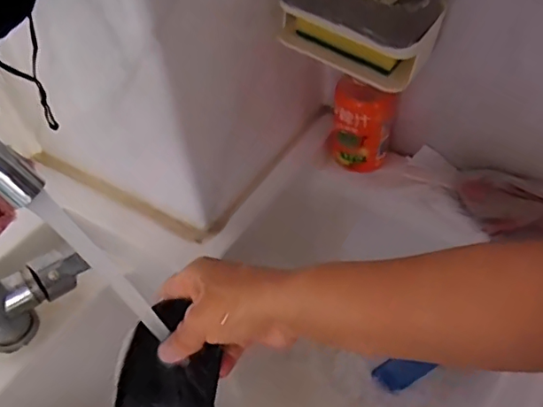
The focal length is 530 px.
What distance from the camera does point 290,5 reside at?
1.525 ft

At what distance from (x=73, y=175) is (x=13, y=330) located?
191mm

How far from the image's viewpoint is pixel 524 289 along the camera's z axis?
298mm

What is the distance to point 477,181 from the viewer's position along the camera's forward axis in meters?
0.55

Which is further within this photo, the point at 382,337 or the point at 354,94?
the point at 354,94

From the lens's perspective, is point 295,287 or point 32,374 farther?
point 32,374

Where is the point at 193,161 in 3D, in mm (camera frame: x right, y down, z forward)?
(-71, -38, 489)

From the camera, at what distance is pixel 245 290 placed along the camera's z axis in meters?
0.36

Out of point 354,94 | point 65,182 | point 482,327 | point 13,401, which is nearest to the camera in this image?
point 482,327

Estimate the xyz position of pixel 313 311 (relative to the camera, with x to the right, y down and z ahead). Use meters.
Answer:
(0.028, 0.072, 0.346)

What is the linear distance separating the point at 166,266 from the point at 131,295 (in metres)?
0.17

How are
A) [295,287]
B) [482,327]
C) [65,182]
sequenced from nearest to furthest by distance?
[482,327]
[295,287]
[65,182]

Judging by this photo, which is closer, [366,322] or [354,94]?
[366,322]

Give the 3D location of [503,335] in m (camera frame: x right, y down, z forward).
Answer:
(0.141, 0.080, 0.310)

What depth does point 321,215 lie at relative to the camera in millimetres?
647

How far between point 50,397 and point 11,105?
1.092ft

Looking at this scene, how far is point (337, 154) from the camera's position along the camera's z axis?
0.62m

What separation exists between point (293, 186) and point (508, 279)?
1.213 feet

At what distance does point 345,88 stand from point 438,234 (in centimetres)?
19.0

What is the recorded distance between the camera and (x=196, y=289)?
15.20 inches

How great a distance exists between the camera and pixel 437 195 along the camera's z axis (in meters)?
0.57

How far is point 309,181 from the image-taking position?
2.101ft

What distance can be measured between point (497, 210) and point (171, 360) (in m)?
0.36
